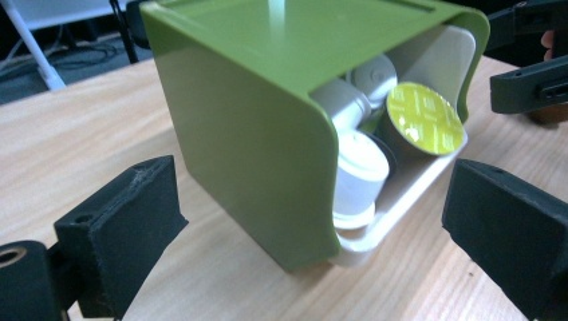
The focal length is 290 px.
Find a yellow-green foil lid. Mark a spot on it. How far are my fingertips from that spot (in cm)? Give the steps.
Where the fingertips would meet: pixel (308, 179), depth ≈ 11.4 cm
Yellow-green foil lid: pixel (422, 115), depth ≈ 17.5 cm
Forward = object depth - fingertip depth = 17.5 - 11.4 = 6.1 cm
Right of the fingertips ≈ 7.4 cm
Down from the fingertips ≈ -3.5 cm
Total distance = √(forward² + right² + down²) = √(6.1² + 7.4² + (-3.5)²) = 10.2 cm
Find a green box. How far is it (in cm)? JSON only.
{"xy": [247, 52], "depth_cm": 11.6}
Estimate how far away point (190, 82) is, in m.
0.148
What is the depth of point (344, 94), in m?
0.162
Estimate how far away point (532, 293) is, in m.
0.064
